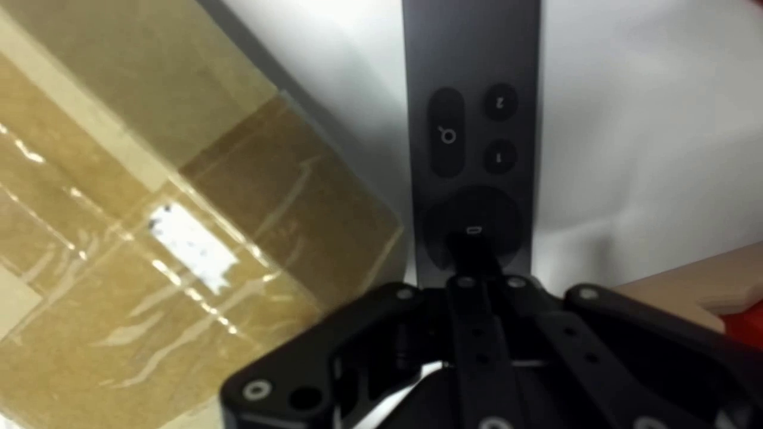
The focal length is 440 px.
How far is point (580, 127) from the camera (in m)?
0.167
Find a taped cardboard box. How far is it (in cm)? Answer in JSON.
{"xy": [197, 231], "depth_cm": 9.8}
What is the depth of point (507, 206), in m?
0.171
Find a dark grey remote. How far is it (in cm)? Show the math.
Location: (473, 37)
Endpoints: (410, 143), (536, 143)
Apparent span = 536 - 410 = 126 px
Real span ≈ 4.7 cm
Depth = focal length * real span / apparent span = 440 * 4.7 / 126 = 16.4 cm
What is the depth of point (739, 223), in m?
0.180
